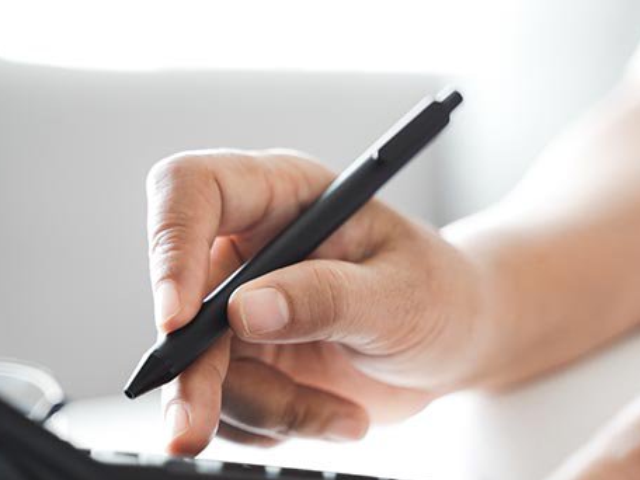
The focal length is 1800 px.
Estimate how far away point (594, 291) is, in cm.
66.4
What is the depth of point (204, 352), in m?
0.505
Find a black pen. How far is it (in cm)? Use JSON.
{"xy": [296, 239], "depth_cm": 53.8}
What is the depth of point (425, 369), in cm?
60.4
